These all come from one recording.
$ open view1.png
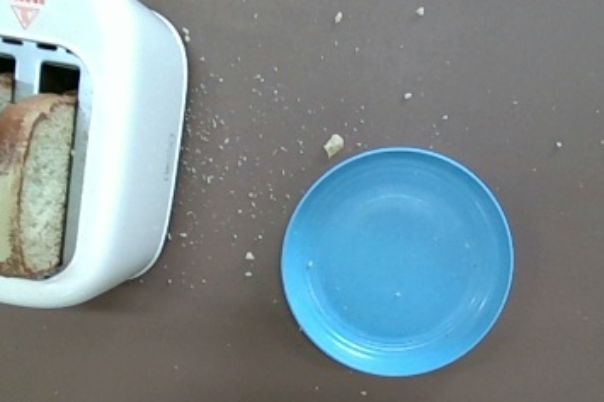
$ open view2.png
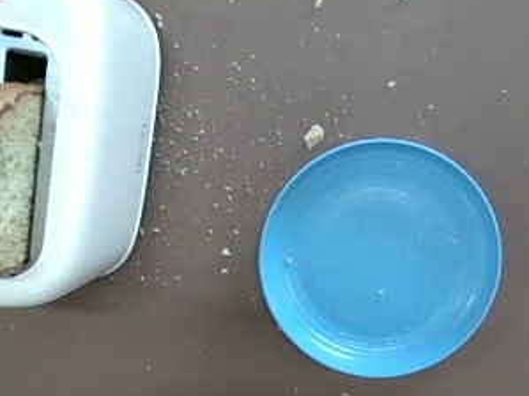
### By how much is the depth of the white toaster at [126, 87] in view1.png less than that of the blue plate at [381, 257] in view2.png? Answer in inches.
6.3 inches

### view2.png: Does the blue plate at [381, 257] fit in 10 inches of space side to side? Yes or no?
yes

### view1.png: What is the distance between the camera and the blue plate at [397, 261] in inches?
22.9 inches

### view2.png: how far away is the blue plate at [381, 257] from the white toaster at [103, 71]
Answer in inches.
10.7 inches

